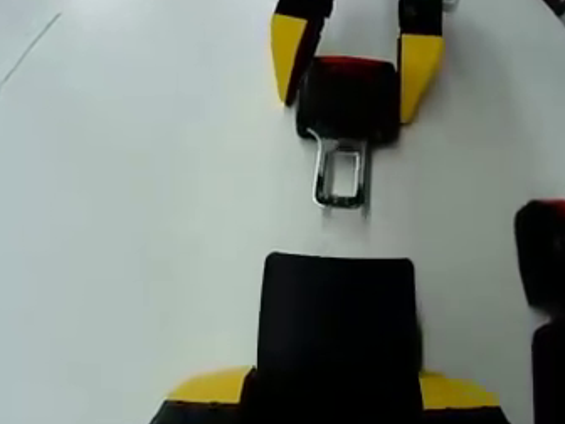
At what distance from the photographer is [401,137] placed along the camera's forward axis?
17.4cm

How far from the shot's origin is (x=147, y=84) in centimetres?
21.6

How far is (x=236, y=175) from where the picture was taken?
0.172 metres

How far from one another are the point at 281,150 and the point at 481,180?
10.2 centimetres

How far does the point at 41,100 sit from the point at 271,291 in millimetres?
256

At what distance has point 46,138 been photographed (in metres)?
0.206

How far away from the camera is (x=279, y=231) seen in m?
0.156

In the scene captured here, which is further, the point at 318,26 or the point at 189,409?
the point at 318,26

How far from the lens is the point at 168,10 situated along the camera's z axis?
0.268 m

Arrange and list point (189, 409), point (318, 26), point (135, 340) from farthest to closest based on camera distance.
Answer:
1. point (318, 26)
2. point (135, 340)
3. point (189, 409)

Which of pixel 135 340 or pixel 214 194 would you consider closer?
pixel 135 340

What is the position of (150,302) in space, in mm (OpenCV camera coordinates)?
(-59, 39, 146)

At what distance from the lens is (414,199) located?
0.156 m

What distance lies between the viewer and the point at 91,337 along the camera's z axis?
0.140 m

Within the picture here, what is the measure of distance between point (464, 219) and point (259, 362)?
0.365 ft

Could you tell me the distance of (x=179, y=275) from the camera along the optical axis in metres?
0.151

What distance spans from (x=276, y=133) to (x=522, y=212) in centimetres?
12.7

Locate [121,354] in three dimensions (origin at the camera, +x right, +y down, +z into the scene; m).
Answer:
(-0.071, 0.062, 0.136)

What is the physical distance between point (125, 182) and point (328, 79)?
0.119 metres

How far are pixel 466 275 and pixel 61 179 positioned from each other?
22.4cm

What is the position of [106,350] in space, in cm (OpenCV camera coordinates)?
(-8.0, 6.1, 13.7)

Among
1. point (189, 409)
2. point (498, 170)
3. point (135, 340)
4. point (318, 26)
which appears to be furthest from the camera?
point (318, 26)
